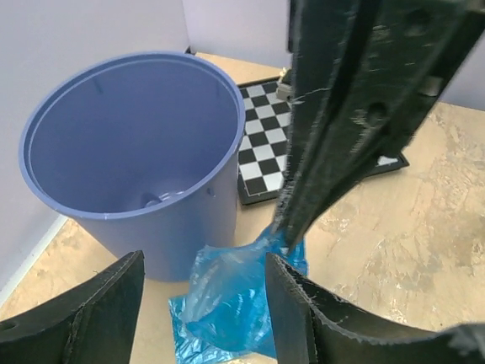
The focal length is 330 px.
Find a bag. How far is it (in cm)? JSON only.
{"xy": [232, 299], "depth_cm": 16.3}
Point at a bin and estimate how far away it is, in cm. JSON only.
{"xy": [131, 161], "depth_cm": 52.4}
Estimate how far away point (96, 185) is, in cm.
47.6
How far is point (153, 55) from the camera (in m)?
0.415
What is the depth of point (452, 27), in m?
0.101
